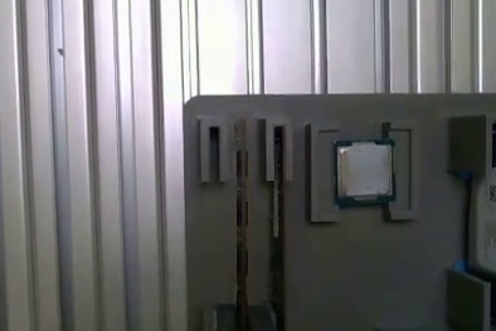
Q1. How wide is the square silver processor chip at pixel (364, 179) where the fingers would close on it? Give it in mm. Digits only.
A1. 33

